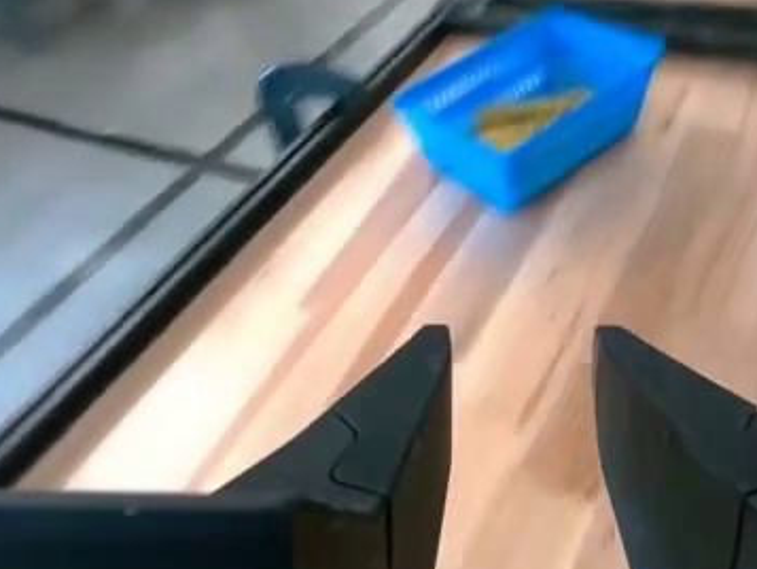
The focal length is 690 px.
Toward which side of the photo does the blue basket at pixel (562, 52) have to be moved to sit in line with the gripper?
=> left
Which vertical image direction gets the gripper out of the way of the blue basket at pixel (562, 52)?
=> down
